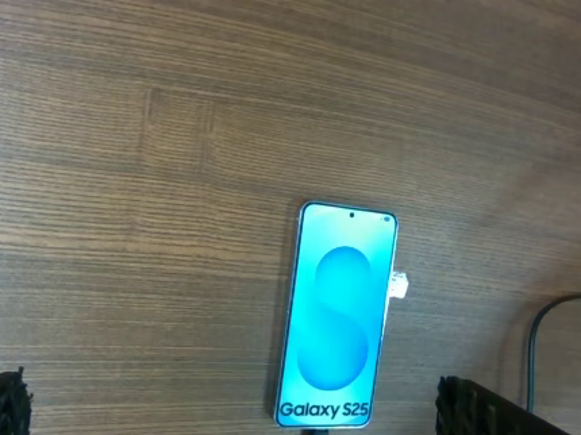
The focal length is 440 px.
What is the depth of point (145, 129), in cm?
25.0
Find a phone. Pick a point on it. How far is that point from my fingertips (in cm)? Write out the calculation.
Where the fingertips would meet: at (236, 399), depth ≈ 9.5 cm
Phone: at (346, 235), depth ≈ 28.1 cm
Forward = object depth - fingertip depth = 28.1 - 9.5 = 18.6 cm
Right of the fingertips ≈ 6.9 cm
Down from the fingertips ≈ -4.0 cm
Straight-line distance = √(forward² + right² + down²) = √(18.6² + 6.9² + (-4.0)²) = 20.2 cm
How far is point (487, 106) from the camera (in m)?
0.316
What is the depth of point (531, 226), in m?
0.336
